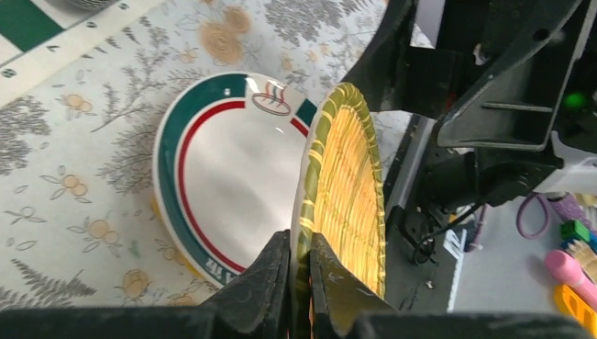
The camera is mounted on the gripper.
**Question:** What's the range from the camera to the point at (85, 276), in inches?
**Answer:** Roughly 9.8 in.

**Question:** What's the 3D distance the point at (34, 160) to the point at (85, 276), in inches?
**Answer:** 3.2 in or so.

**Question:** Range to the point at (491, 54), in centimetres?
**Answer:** Close to 26.0 cm.

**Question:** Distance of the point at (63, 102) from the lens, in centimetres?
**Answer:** Roughly 28.1 cm.

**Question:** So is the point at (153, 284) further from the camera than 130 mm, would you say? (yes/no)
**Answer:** Yes

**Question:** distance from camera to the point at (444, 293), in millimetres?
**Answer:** Looks like 462 mm.

